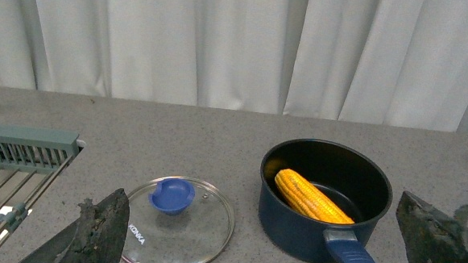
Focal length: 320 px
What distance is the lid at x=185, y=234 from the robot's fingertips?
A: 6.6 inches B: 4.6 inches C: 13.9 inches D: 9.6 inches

C: 13.9 inches

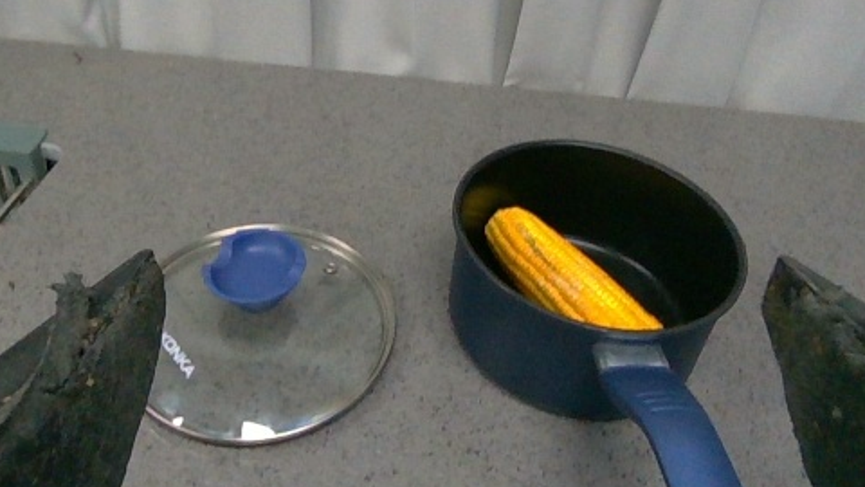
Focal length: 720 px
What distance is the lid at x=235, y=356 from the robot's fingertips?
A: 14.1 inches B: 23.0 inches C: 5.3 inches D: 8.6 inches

A: 14.1 inches

